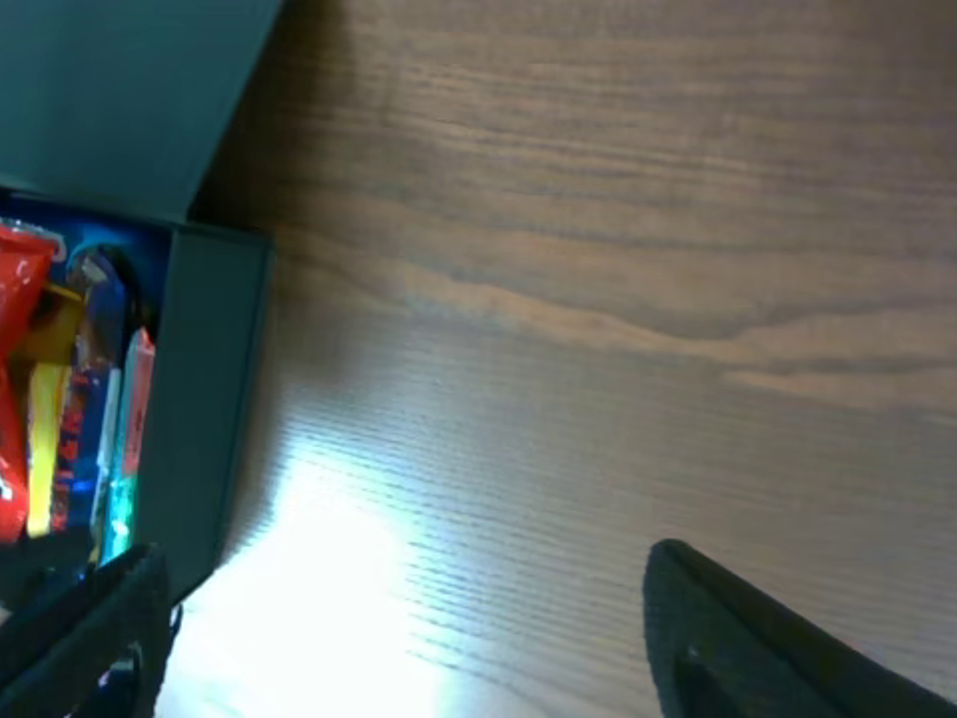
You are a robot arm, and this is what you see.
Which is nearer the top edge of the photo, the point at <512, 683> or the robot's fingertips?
the robot's fingertips
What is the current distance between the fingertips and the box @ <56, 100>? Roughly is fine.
around 0.26 meters
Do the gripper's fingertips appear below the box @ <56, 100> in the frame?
yes
